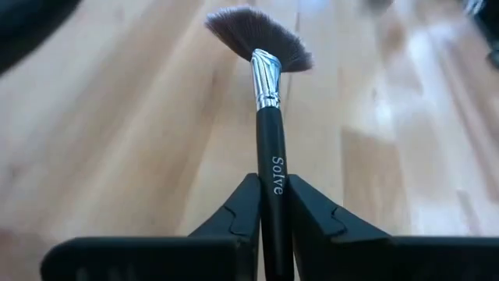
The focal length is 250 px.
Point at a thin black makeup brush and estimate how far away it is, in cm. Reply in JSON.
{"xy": [263, 43], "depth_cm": 13.9}
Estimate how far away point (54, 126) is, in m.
0.127
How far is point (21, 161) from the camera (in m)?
0.114
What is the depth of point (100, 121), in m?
0.135
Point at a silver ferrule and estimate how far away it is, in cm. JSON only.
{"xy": [266, 63], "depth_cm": 12.9}
